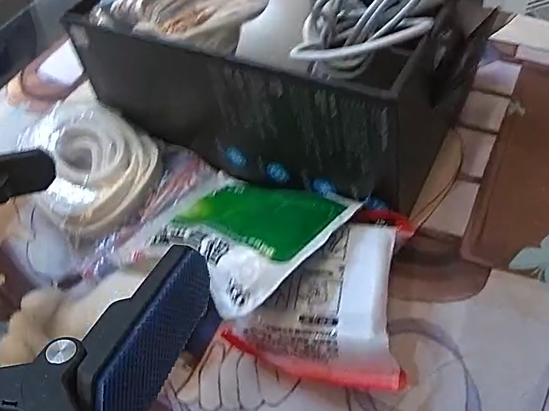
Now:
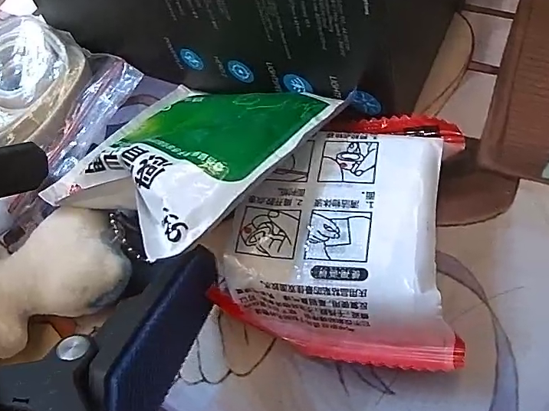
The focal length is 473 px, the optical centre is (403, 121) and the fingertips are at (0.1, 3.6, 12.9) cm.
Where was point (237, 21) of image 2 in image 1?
[282, 137]
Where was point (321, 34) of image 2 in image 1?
[348, 156]
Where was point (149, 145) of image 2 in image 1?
[211, 229]
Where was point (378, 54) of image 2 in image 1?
[388, 169]
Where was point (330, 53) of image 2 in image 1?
[354, 169]
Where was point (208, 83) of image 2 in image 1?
[246, 174]
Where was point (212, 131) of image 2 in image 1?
[257, 219]
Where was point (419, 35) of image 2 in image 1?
[421, 151]
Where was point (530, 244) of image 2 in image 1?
[497, 318]
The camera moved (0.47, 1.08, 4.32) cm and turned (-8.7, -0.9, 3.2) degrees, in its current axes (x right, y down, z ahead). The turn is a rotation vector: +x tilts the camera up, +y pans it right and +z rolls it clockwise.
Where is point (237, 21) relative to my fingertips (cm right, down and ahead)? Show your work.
Same point in image 1: (282, 137)
Lens distortion: too large to triangulate
Estimated depth ≈ 12.3 cm
Right of the camera ≈ -4.6 cm
Down from the camera ≈ -2.8 cm
Offset = (right, down, depth) − fingertips = (-4.6, -2.8, 12.3) − (0.1, 3.6, 12.9) = (-4.7, -6.4, -0.6) cm
Would closing now pinch that exact spot? no
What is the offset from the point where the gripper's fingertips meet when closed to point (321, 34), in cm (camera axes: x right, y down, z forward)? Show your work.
Same point in image 1: (348, 156)
Lens distortion: small
Corrected for the turn = (348, 156) rotated by (8.7, 0.9, -3.2) degrees = (356, 87)
Disparity in y = 87 − 34 = 53 px
Pixels from centre = 87 − 121 = -34 px
Depth = (focal length × move down − pixels from centre × move ahead) / disparity = (473 × 1.08 − (-34) × 4.32) / 53 = (510.84 − (-146.88)) / 53 = 657.72 / 53 = 12.4 cm
Right of the camera = (x − centre x) × depth / focal length = (321 − 403) × 12.4 / 473 = -2.1 cm
Down from the camera = (y − centre y) × depth / focal length = (34 − 121) × 12.4 / 473 = -2.3 cm
Offset = (right, down, depth) − fingertips = (-2.1, -2.3, 12.4) − (0.1, 3.6, 12.9) = (-2.2, -5.9, -0.5) cm
Would closing now pinch that exact spot? no
